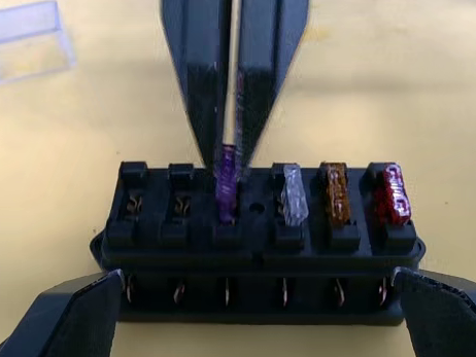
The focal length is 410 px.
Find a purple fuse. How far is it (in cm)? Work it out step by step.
Position in the image: (227, 186)
Edge pixels: (226, 145), (226, 223)
Apparent size = 223 - 145 = 78 px
Physical size ~ 2.3 cm
Depth = focal length * physical size / apparent size = 410 * 2.3 / 78 = 12.1 cm
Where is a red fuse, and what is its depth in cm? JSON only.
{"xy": [392, 202], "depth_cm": 11.8}
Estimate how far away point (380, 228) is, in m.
0.121
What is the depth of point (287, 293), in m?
0.126
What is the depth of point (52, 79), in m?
0.222
